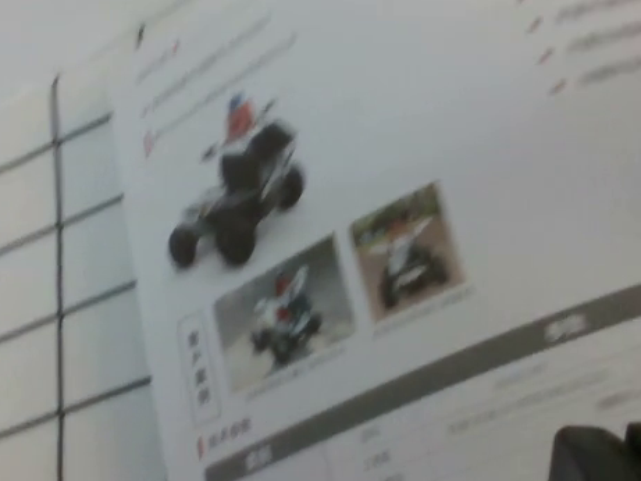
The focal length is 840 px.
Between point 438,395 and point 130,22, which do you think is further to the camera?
point 130,22

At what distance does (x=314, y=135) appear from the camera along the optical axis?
1.047ft

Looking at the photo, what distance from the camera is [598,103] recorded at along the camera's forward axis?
0.887 feet

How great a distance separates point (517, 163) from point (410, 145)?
0.04 metres

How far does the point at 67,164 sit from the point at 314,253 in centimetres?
17.6

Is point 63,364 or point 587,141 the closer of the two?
point 587,141

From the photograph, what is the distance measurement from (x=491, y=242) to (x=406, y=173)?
1.66 inches

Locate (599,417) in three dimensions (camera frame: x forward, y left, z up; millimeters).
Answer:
(228, -75, -48)

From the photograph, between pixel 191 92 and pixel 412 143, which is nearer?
pixel 412 143

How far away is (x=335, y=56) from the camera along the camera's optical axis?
327 millimetres

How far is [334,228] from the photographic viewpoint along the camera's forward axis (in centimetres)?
29.7

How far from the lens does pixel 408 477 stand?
24.8cm

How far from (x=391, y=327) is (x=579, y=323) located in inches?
2.28

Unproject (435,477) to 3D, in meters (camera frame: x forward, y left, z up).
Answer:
(0.243, -0.033, -0.069)

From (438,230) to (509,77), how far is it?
0.06 m

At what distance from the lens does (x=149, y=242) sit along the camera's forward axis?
36.6 cm

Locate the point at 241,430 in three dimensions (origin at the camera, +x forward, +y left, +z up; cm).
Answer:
(29.6, 2.8, -6.8)

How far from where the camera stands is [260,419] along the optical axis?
29.1cm

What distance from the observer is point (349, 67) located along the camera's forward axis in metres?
0.32

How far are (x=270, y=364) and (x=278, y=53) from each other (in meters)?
0.13

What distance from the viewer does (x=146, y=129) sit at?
391mm
